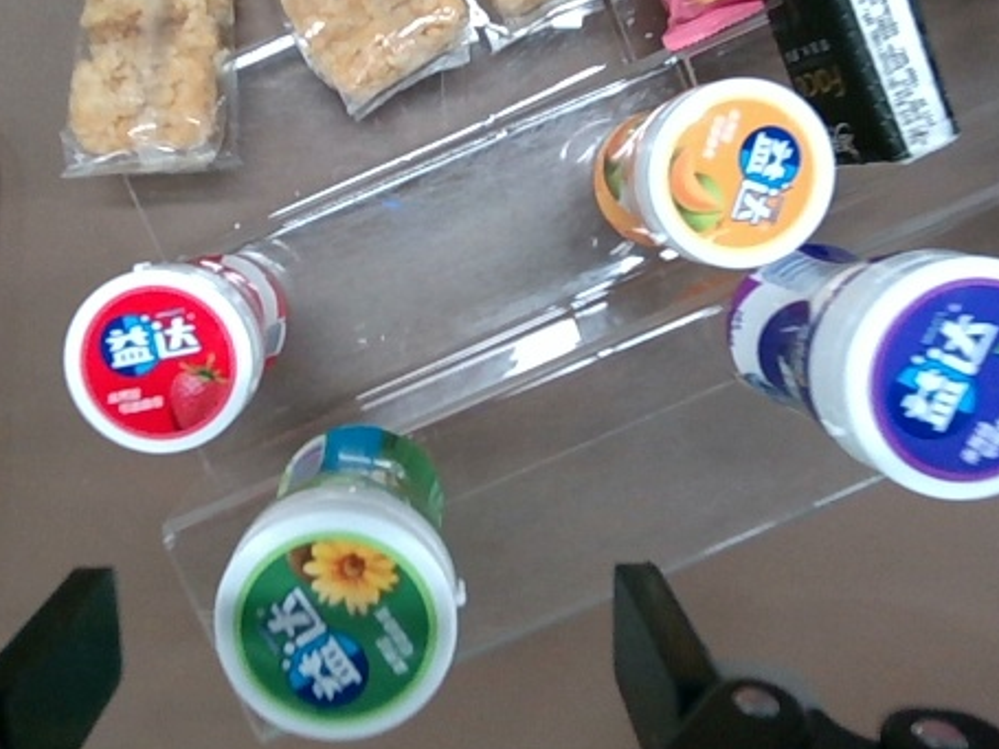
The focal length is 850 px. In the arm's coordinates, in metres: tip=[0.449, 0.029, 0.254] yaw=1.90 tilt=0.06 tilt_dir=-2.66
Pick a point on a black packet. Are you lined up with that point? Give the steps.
Black packet: pixel (844, 12)
Where the gripper would land: (385, 512)
Offset right in the image ≈ 0.143 m
Offset up in the image ≈ 0.128 m
Image right, in the arm's axes = (cos(yaw), sin(yaw)) = (cos(1.90), sin(1.90)) = (-0.323, 0.946)
Image up, in the arm's axes = (-sin(yaw), cos(yaw)) = (-0.946, -0.323)
Move = offset right · image right + offset up · image up = 0.143 · (-0.323, 0.946) + 0.128 · (-0.946, -0.323) = (-0.167, 0.094) m
New position = tip + move = (0.449, 0.029) + (-0.167, 0.094) = (0.282, 0.123) m
Distance to move = √((-0.167)² + 0.094²) = 0.192 m
Lined up (within 0.02 m)? 0.192 ≥ 0.02, so no
